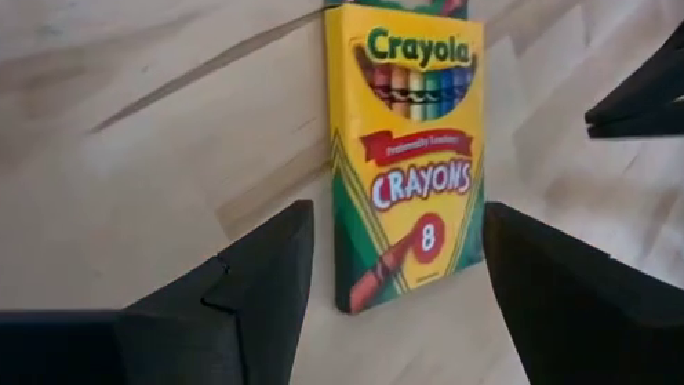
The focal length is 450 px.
For the fingers to point right at the mid-table crayon box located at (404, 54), the wrist-cam view says move up.
Seen from the camera, the mid-table crayon box lies at a depth of 15 cm.
